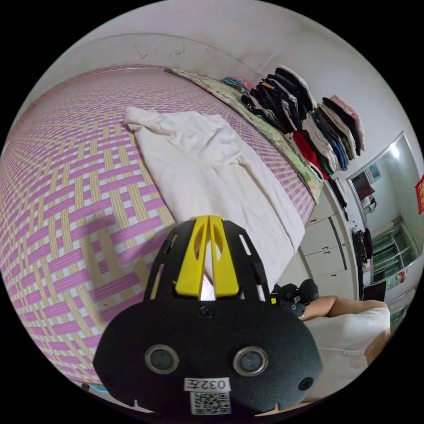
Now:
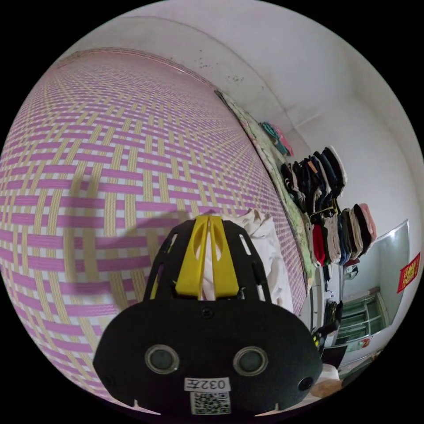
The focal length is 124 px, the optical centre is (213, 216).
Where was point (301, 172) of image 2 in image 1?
[259, 92]
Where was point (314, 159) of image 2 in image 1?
[268, 80]
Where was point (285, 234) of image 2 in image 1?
[255, 137]
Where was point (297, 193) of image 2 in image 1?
[263, 110]
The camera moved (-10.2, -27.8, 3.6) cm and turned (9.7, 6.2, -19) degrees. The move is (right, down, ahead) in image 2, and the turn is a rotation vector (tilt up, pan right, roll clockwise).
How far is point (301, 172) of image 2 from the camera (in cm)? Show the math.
Match in image 1: (259, 92)
Lens distortion: too large to triangulate
Estimated depth ~ 63.3 cm
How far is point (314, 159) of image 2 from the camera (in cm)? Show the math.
Match in image 1: (268, 80)
Lens distortion: too large to triangulate
Estimated depth ~ 61.1 cm
